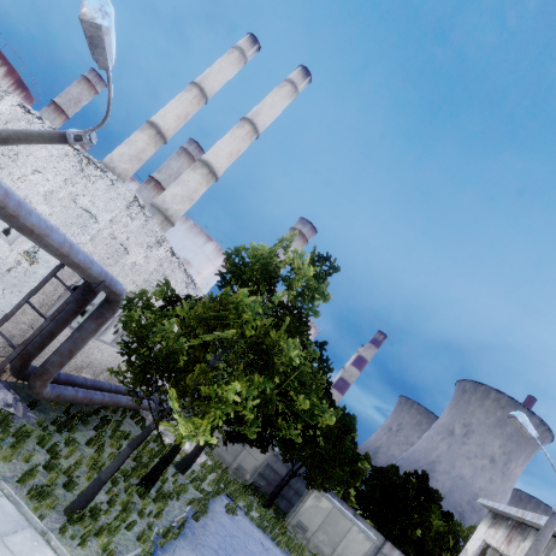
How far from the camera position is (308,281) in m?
11.3

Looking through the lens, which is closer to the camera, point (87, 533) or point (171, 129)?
point (87, 533)

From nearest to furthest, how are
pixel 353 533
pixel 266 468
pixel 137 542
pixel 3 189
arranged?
pixel 3 189 < pixel 137 542 < pixel 353 533 < pixel 266 468

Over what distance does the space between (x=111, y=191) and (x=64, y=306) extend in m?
4.66

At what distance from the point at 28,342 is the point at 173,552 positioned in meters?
8.04

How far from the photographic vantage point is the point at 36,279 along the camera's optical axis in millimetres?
12432

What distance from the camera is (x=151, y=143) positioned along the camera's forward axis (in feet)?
127

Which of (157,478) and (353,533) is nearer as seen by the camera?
(157,478)

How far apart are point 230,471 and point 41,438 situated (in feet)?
58.7

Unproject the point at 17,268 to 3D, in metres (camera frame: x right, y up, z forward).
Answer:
(-8.51, 0.23, 12.60)

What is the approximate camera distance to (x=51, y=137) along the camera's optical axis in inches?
290

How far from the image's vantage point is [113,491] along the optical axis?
39.1 feet

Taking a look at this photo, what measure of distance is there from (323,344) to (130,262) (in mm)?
10502

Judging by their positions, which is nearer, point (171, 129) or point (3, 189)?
point (3, 189)

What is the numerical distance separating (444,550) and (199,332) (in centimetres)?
3068

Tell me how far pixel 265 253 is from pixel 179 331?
11.8ft

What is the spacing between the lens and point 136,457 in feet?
51.4

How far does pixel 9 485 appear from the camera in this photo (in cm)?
888

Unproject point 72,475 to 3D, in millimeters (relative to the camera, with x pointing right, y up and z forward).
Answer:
(-5871, -5689, 10457)

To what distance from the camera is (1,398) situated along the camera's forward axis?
453 inches

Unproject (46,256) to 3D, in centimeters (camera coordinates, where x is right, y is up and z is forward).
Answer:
(-762, 62, 1272)

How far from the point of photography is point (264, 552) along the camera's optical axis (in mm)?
17725

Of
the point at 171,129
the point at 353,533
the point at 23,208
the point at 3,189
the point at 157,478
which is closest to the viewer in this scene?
the point at 3,189
